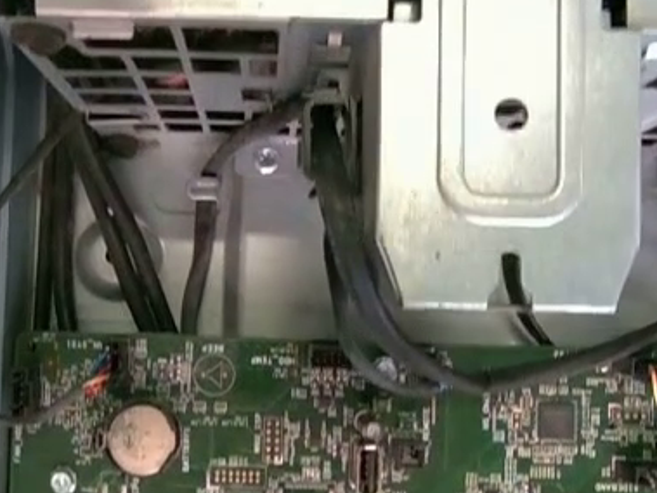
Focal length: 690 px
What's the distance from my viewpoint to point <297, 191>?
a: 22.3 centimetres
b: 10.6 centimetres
a
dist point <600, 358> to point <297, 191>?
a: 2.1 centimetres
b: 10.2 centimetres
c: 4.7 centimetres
b
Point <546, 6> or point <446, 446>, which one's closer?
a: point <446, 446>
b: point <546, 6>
b
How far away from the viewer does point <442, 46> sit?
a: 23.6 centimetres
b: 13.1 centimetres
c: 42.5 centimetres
b
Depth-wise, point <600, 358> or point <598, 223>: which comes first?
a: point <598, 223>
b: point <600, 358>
a
